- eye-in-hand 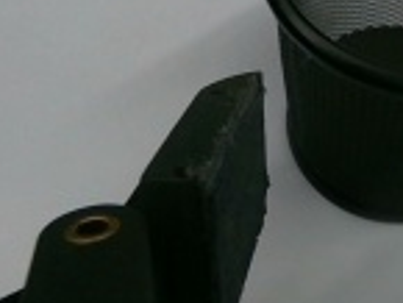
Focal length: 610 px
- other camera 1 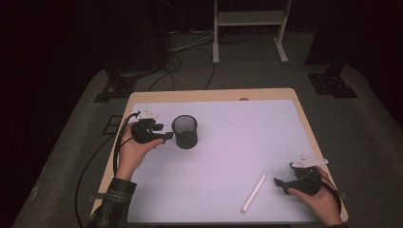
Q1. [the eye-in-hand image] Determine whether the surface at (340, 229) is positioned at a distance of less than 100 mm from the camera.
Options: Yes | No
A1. No

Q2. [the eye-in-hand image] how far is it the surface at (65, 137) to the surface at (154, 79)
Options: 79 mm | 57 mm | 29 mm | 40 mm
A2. 40 mm

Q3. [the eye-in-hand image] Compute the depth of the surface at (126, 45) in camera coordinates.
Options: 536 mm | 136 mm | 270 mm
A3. 270 mm

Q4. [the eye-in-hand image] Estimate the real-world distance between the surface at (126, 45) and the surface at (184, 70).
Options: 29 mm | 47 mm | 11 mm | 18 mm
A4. 29 mm

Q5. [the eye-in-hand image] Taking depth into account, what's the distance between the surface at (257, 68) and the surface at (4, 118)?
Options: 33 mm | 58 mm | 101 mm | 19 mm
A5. 101 mm

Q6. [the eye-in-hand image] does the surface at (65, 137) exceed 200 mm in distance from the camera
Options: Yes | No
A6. Yes

